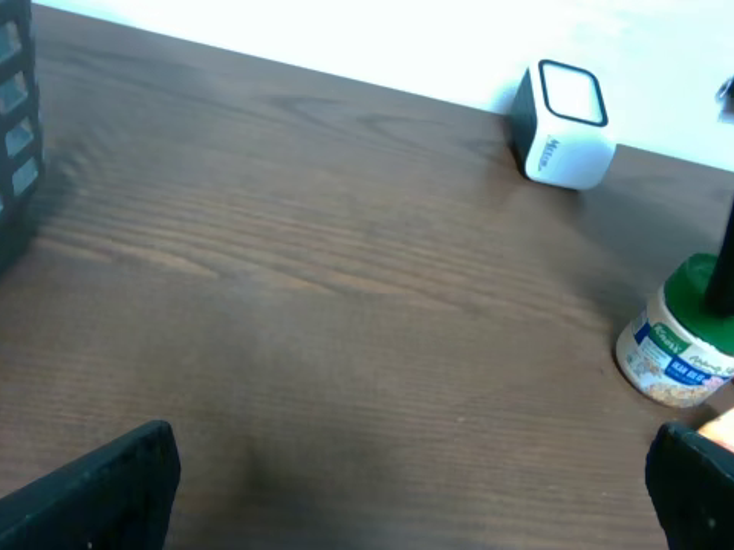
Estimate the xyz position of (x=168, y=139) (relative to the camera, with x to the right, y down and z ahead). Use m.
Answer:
(-0.157, -0.108, 0.409)

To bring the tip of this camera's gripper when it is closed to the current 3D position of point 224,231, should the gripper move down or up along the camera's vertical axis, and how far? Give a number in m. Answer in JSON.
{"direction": "up", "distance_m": 0.063}

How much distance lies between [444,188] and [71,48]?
1.215 feet

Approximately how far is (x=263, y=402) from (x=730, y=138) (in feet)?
2.289

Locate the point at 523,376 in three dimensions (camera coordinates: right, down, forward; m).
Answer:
(0.099, 0.064, 0.305)

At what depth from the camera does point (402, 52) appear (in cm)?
56.5

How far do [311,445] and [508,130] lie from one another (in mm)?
460

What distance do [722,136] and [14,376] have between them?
2.552ft

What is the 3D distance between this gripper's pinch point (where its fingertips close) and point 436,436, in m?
0.178

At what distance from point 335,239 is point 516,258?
146 mm

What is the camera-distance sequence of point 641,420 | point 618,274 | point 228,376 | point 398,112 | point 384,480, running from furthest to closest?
point 398,112 → point 618,274 → point 641,420 → point 228,376 → point 384,480

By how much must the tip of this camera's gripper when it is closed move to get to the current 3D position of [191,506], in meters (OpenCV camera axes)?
(-0.081, 0.064, 0.120)

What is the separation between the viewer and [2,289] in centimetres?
27.5

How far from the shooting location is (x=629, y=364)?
0.315 meters

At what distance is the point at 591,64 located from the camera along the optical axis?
0.565 meters

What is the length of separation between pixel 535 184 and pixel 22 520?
0.494 meters

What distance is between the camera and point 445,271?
1.191 ft

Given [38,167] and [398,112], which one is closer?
[38,167]

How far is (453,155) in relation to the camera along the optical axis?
499 millimetres

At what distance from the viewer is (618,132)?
2.041 ft

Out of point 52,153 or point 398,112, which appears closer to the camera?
point 52,153

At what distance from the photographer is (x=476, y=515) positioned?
0.771ft

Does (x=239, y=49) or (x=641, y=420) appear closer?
(x=641, y=420)

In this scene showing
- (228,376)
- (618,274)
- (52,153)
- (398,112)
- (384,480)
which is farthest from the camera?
(398,112)

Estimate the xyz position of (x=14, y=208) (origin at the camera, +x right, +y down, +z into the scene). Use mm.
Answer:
(-176, -33, 263)

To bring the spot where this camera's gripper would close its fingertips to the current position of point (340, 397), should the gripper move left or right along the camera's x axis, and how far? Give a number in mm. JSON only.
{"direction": "left", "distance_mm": 21}

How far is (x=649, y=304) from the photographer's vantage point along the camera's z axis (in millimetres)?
304
